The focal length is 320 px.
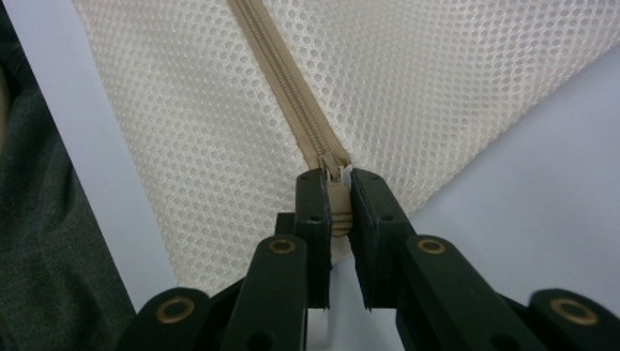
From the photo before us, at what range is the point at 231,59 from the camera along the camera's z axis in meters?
0.106

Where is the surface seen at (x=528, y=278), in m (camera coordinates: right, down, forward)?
(0.084, 0.040, 0.121)

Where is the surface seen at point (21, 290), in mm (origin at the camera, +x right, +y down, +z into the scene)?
(-159, 64, 175)

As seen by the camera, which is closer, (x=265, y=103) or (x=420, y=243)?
(x=420, y=243)

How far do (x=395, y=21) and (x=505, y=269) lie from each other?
114 mm

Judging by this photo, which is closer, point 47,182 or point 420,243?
point 420,243

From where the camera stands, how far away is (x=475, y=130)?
131mm

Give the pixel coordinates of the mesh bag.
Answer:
(439, 81)

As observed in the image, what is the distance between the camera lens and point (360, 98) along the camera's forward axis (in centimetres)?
12.6

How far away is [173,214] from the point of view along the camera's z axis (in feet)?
0.329

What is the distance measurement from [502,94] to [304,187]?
102 millimetres

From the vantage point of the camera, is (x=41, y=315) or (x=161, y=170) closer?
(x=161, y=170)

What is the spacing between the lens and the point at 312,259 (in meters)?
0.076

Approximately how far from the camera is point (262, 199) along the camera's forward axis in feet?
0.338

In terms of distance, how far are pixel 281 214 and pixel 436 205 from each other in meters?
0.071

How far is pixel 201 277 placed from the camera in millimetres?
98

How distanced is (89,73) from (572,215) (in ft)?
0.678

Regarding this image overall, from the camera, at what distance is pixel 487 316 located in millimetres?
50

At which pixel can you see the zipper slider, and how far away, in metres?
[332, 165], 0.101 metres
